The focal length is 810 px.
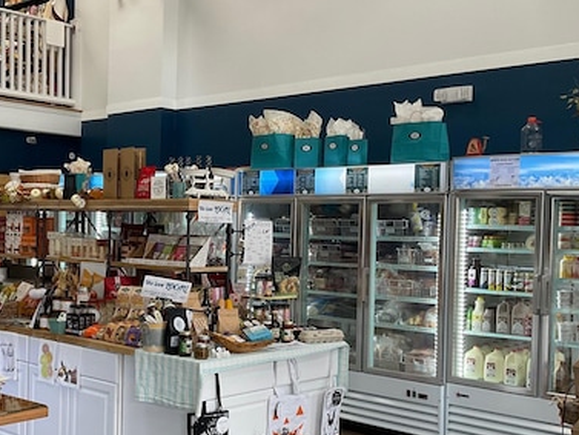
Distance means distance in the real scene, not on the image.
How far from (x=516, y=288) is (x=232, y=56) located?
392cm

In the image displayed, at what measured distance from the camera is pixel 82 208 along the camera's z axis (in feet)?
17.5

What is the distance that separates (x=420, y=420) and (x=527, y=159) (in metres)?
2.07

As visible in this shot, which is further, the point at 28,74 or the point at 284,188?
the point at 28,74

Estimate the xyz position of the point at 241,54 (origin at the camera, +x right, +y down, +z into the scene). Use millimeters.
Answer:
(-488, -1645, 8236)

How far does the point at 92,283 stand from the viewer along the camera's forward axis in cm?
539

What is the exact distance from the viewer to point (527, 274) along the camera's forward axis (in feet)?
19.3

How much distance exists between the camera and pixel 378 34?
720cm

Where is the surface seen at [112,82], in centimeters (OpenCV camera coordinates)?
(-199, -153, 904)

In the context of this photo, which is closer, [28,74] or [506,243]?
[506,243]

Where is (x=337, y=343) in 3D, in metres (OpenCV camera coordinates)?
(0.30, 0.79, 5.10)

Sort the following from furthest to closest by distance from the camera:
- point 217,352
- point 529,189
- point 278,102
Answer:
point 278,102 → point 529,189 → point 217,352

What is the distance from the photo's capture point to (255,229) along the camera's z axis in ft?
16.5

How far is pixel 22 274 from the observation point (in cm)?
640

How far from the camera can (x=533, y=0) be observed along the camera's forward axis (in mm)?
6287

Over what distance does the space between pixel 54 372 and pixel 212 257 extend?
4.17 ft

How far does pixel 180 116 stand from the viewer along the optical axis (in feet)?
28.8

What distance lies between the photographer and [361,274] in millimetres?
6407

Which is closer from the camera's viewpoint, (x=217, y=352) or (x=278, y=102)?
(x=217, y=352)

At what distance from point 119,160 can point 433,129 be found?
7.98 feet

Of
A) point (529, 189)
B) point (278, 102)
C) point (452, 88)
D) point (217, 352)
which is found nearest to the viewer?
point (217, 352)

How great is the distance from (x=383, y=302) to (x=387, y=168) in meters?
1.10

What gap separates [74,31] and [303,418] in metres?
6.38
